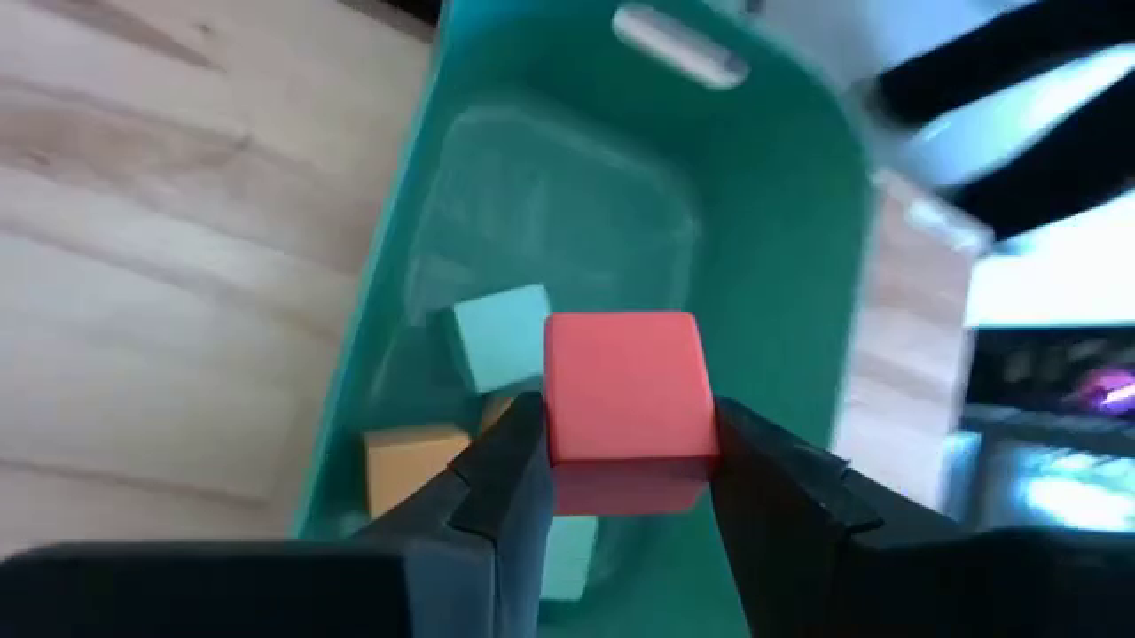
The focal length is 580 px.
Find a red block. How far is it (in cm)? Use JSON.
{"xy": [632, 433], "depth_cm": 9.6}
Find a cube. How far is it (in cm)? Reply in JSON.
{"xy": [499, 319], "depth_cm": 18.2}
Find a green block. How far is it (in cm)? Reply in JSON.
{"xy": [573, 530], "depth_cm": 19.5}
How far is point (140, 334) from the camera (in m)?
0.17
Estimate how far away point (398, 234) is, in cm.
19.4
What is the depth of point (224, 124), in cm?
18.1
